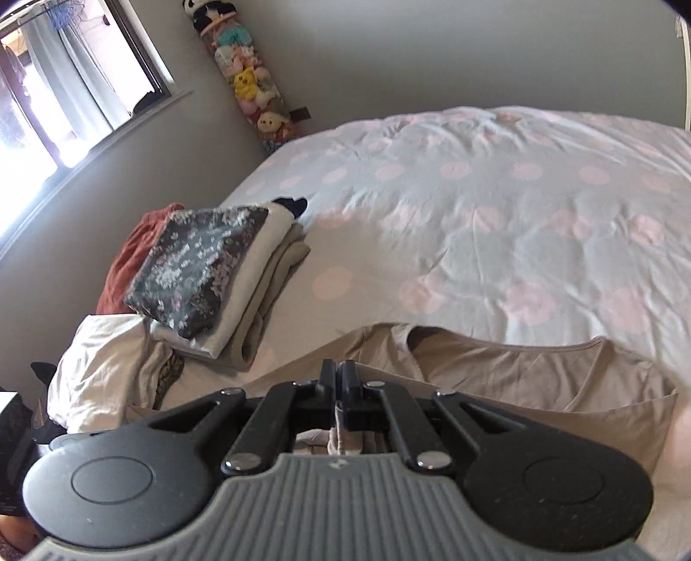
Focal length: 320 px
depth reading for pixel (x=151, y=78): 136.4 centimetres
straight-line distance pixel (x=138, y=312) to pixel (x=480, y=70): 171.5 centimetres
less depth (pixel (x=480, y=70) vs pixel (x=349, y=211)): Pixel (x=349, y=211)
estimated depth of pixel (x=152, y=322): 51.3 centimetres
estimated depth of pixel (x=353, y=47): 140.8 centimetres
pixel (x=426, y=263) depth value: 48.4 centimetres
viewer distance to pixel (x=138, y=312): 49.4 centimetres
